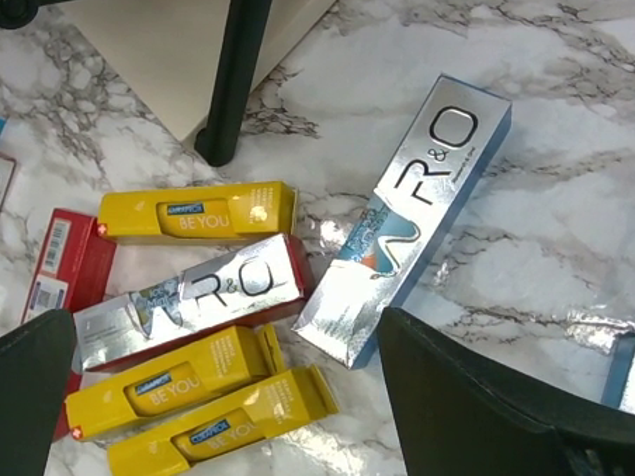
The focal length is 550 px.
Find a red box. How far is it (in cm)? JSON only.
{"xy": [77, 259], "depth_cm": 44.3}
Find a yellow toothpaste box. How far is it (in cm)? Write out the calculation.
Pixel: (246, 211)
Opposite edges: (195, 186), (199, 240)
Size in the image = √((199 − 195)² + (240 − 186)²) = 54 px
Actual size ≈ 4.1 cm
Depth = focal length × actual size / size in the image = 550 × 4.1 / 54 = 41.8 cm
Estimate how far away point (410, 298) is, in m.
0.364
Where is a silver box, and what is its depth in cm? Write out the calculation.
Pixel: (458, 129)
Opposite edges: (325, 351), (482, 90)
Size in the image = √((482 − 325)² + (351 − 90)²) = 305 px
Actual size ≈ 18.3 cm
Depth = focal length × actual size / size in the image = 550 × 18.3 / 305 = 33.0 cm
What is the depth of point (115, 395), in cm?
41.3
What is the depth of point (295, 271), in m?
0.359
